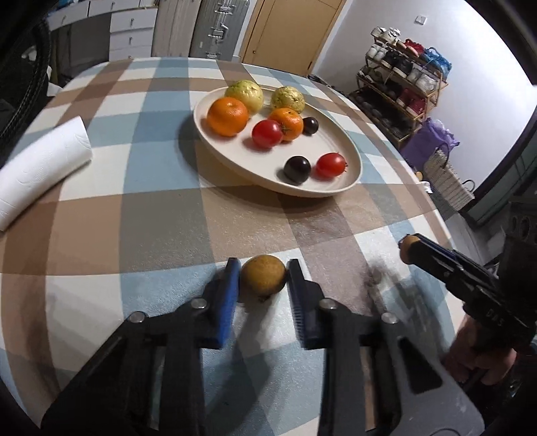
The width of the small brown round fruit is 1.0 inches.
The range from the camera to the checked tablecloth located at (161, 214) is 5.4 inches.
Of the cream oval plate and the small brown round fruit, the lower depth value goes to the small brown round fruit.
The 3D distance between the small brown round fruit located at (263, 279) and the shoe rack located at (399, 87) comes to 74.4 inches.
